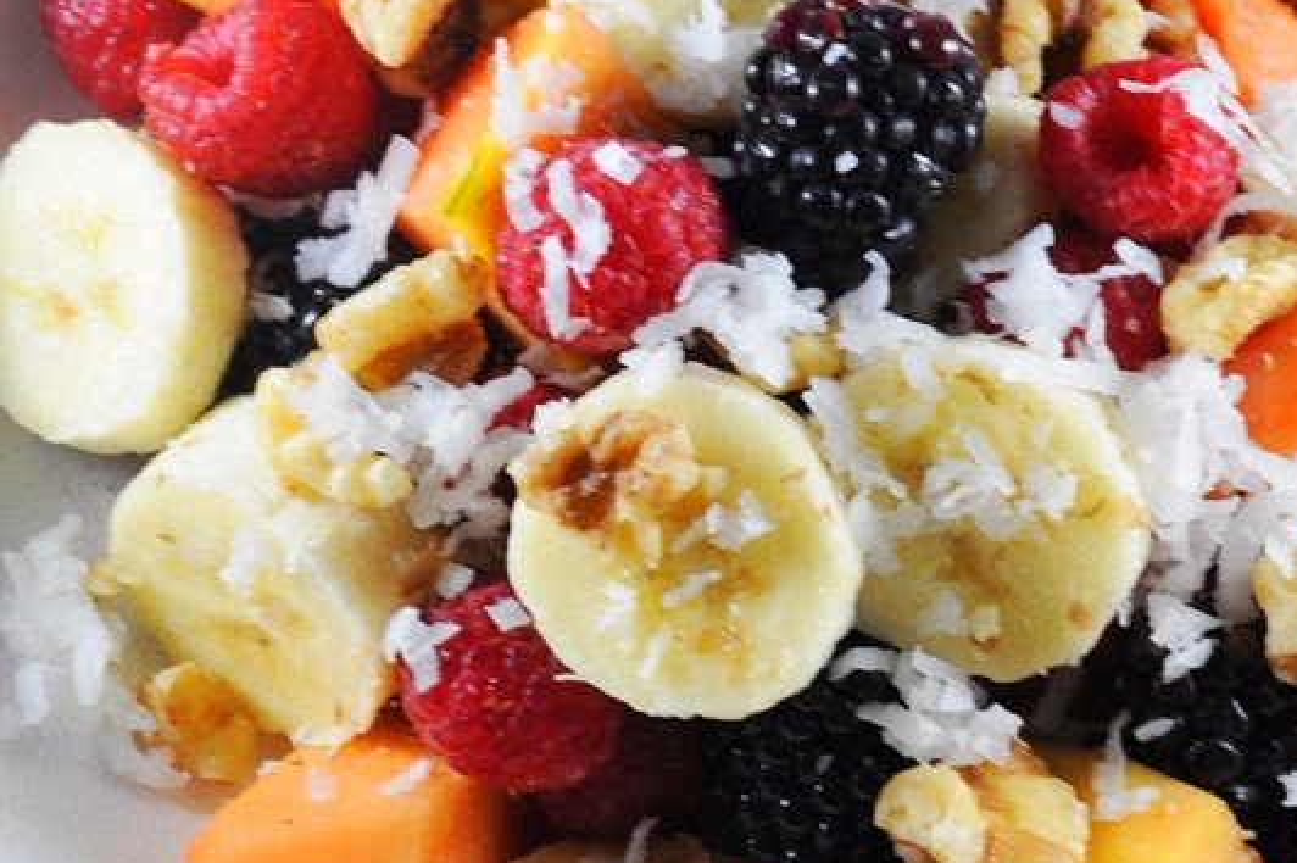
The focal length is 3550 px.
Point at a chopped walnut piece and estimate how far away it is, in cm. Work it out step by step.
Location: (986, 837)
Edges: (874, 815), (1083, 854)
Size in the image = sqrt((1083 - 874)^2 + (854 - 815)^2) = 213 px
Physical size ≈ 1.7 cm
Distance = focal length * physical size / size in the image = 3550 * 1.7 / 213 = 28.3 cm
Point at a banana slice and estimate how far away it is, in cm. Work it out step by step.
Location: (683, 542)
Edges: (561, 403), (805, 686)
Size in the image = sqrt((805 - 561)^2 + (686 - 403)^2) = 374 px
Physical size ≈ 3.0 cm
Distance = focal length * physical size / size in the image = 3550 * 3.0 / 374 = 28.5 cm
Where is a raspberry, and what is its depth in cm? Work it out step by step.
Location: (264, 96)
Edges: (140, 88), (379, 103)
Size in the image = sqrt((379 - 140)^2 + (103 - 88)^2) = 239 px
Physical size ≈ 2.2 cm
Distance = focal length * physical size / size in the image = 3550 * 2.2 / 239 = 32.7 cm
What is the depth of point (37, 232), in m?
0.319
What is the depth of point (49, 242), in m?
0.318
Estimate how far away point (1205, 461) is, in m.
0.293
